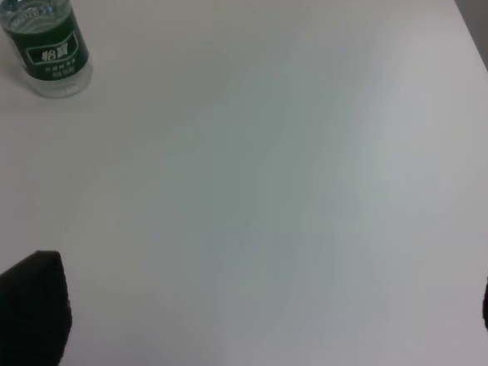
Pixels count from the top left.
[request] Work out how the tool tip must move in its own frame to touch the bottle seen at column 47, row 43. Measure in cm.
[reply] Left 18.1 cm; up 1.1 cm; forward 32.4 cm
